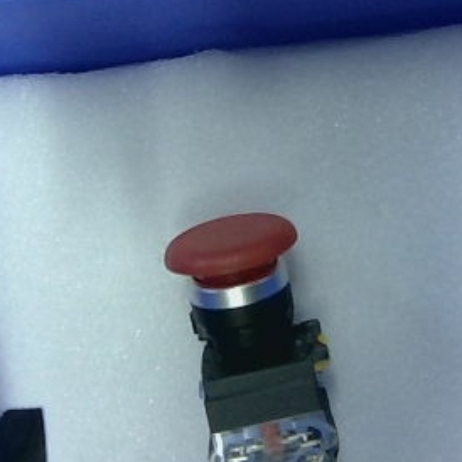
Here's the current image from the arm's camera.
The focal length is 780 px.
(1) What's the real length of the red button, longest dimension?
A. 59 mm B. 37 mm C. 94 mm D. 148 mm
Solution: B. 37 mm
